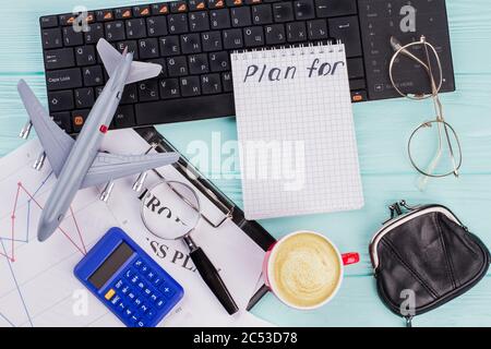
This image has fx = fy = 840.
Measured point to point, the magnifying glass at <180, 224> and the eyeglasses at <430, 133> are 24.4 cm apart.
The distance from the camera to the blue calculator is 75.0 cm.
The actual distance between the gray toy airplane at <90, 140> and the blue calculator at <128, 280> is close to 13.1 cm.
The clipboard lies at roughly 76.6 cm from the camera.
